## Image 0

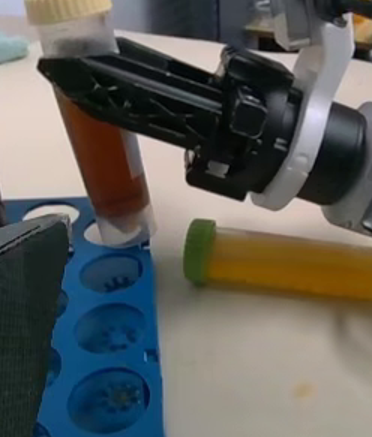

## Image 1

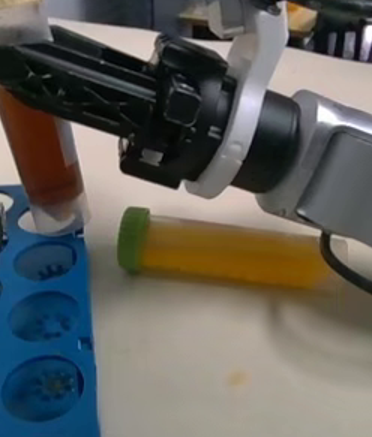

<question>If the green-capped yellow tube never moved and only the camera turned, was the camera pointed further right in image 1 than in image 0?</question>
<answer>yes</answer>
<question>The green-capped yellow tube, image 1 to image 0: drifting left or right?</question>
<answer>right</answer>
